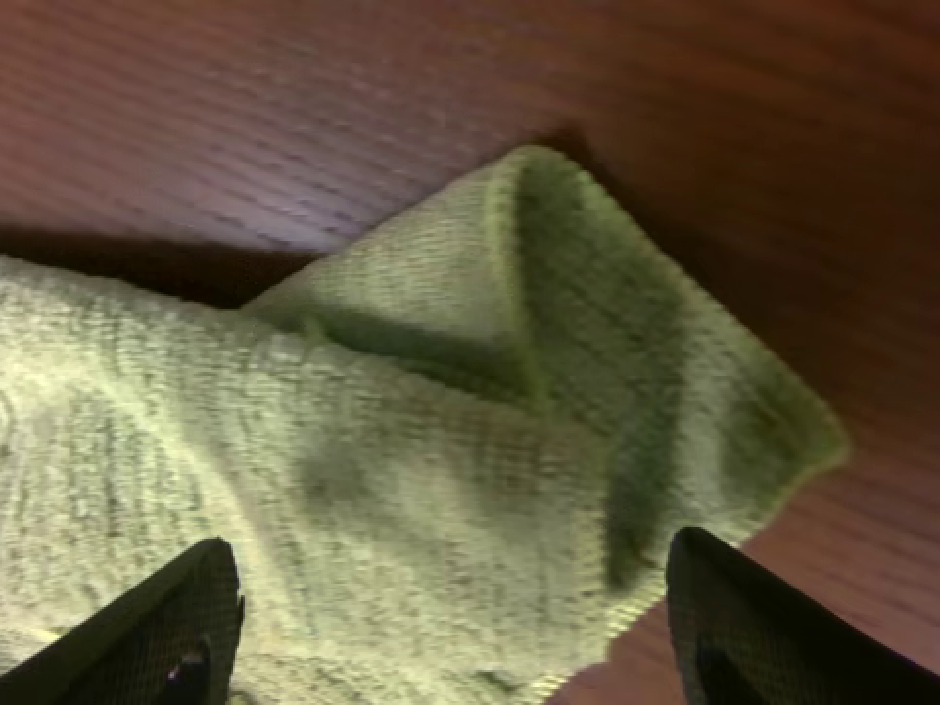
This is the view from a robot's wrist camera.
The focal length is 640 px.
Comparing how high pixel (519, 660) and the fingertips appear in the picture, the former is lower.
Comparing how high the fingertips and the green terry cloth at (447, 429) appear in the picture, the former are lower.
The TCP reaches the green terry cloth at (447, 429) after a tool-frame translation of 0 cm to the right, 1 cm up and 2 cm forward.
